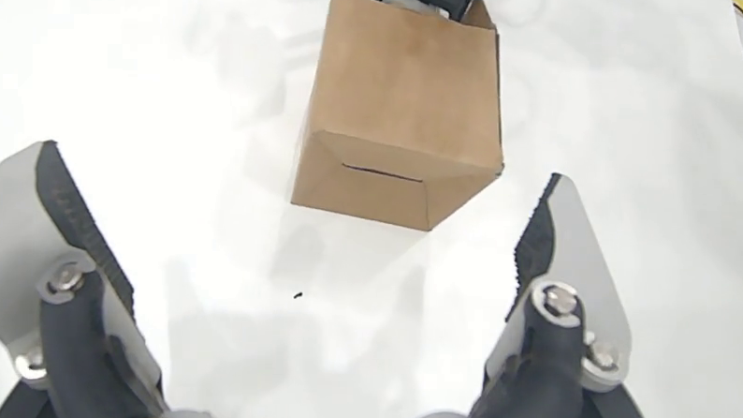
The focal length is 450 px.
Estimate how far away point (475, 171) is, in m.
0.187
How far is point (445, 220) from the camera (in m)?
0.256
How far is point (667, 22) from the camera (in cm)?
38.0
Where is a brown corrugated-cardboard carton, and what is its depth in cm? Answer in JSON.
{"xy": [403, 119], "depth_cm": 18.7}
